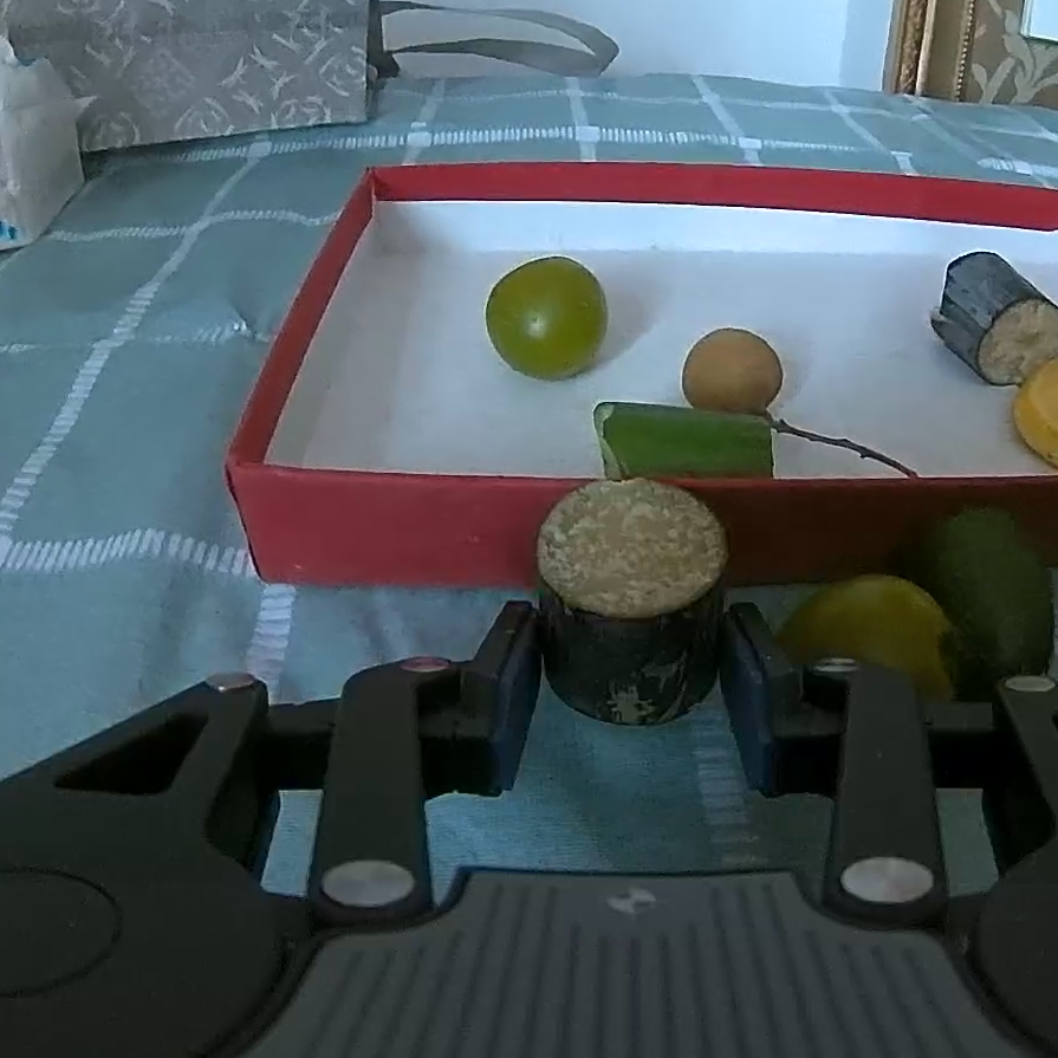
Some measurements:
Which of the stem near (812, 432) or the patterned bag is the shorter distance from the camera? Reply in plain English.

Looks like the stem.

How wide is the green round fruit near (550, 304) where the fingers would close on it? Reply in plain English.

The green round fruit near (550, 304): about 34mm.

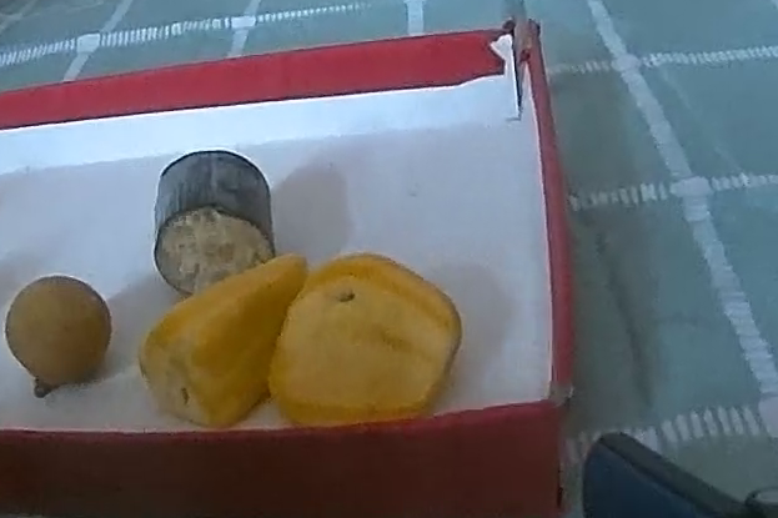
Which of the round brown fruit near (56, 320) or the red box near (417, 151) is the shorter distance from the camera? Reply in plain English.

Looks like the round brown fruit.

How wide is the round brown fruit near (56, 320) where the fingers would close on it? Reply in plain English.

The round brown fruit near (56, 320): about 30mm.

